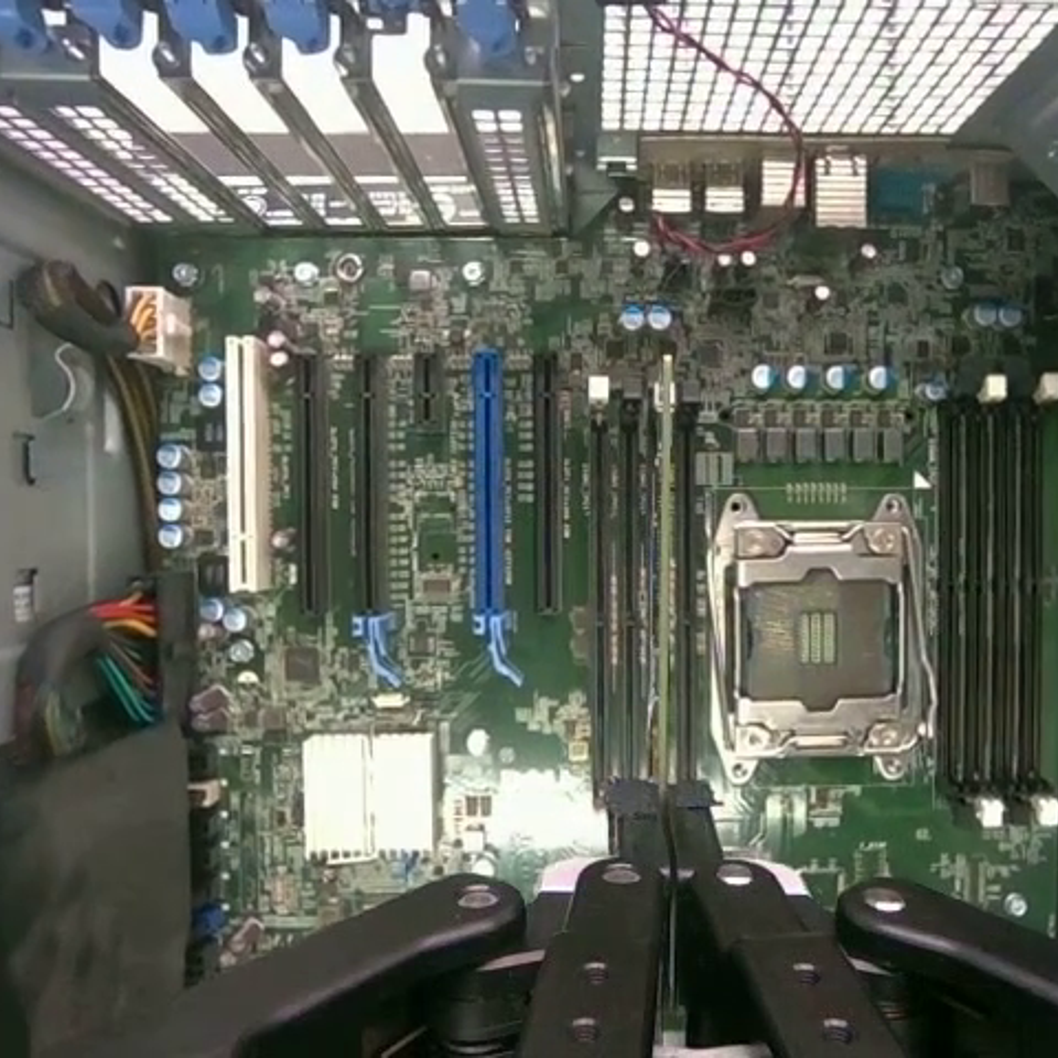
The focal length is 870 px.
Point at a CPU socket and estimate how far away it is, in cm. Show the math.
Location: (825, 673)
Endpoints: (819, 521), (823, 755)
Size in pixels = √((823 - 819)² + (755 - 521)²) = 234 px
Real size ≈ 8.3 cm
Distance from the camera = focal length · real size / size in pixels = 870 · 8.3 / 234 = 30.9 cm
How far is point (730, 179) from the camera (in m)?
0.289
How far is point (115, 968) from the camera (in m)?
0.239
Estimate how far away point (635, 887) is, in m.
0.105
